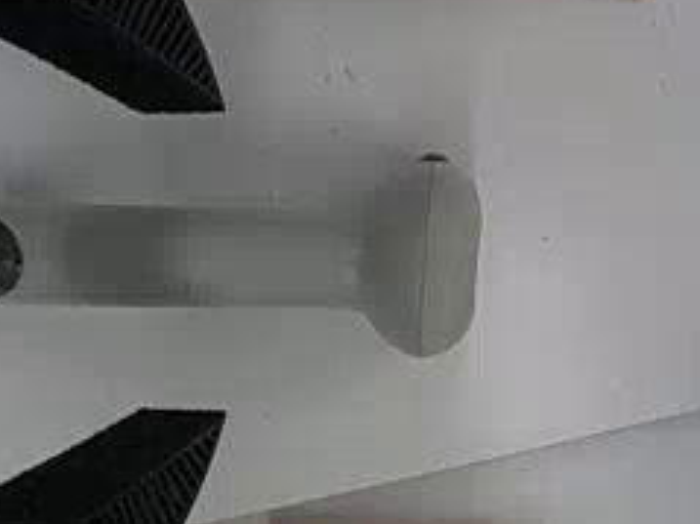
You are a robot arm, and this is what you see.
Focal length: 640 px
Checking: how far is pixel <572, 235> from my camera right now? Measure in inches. 11.5 inches.
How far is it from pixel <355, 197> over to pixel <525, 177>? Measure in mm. 81 millimetres.
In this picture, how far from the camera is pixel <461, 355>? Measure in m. 0.283 metres.
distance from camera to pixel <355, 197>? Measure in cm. 25.4 centimetres.
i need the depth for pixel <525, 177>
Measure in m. 0.278 metres.
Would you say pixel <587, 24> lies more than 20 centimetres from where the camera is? Yes.
